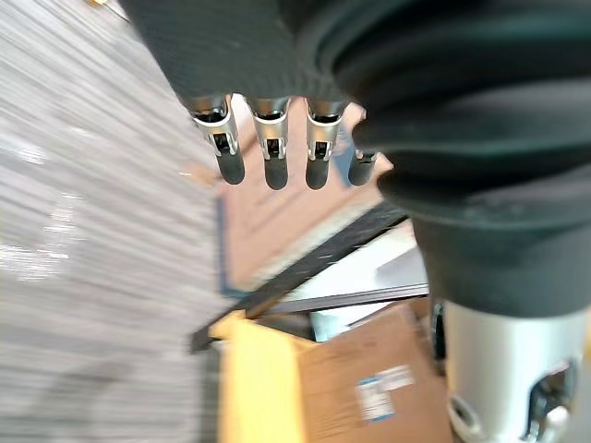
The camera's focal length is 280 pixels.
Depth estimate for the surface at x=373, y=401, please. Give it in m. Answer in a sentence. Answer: The camera sees the surface at x=373, y=401 at a depth of 0.471 m.
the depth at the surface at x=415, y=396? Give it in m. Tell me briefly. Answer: The depth of the surface at x=415, y=396 is 0.436 m.
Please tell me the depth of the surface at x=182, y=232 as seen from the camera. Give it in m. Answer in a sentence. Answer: The estimated depth of the surface at x=182, y=232 from the camera is 0.879 m.
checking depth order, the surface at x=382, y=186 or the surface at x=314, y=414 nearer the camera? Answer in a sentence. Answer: In the comparison between the surface at x=382, y=186 and the surface at x=314, y=414, the closer to the camera is the surface at x=382, y=186.
